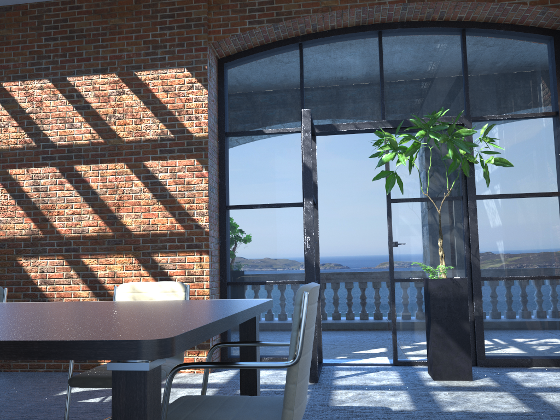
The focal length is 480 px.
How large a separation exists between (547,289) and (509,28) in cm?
269

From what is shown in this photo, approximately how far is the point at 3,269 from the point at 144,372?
463 cm

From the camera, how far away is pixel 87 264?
501 centimetres

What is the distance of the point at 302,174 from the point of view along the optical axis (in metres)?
5.18

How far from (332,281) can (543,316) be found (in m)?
4.00

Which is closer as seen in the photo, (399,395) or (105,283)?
(399,395)

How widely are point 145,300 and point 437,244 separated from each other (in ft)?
10.3

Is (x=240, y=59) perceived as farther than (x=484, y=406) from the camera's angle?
Yes

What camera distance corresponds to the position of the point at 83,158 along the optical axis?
512 centimetres

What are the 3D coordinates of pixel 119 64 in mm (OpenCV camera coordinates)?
(-1706, -1755, 5151)

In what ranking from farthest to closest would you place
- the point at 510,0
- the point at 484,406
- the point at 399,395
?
the point at 510,0, the point at 399,395, the point at 484,406

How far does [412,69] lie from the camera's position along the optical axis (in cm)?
519

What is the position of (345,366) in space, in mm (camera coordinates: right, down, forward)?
(673, 1397, 4951)

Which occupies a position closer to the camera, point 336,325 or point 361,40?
point 361,40

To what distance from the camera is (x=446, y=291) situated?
4269mm

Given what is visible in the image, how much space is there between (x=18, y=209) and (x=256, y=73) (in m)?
2.98

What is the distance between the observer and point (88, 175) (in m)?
5.09

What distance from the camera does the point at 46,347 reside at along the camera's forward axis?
1.24m

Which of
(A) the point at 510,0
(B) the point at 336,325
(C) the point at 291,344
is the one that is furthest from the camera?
(B) the point at 336,325

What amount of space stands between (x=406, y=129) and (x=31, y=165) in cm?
393

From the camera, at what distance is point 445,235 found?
16.4ft

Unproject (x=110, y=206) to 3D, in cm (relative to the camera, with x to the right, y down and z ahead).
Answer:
(-176, -23, 503)

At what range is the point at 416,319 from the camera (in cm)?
497
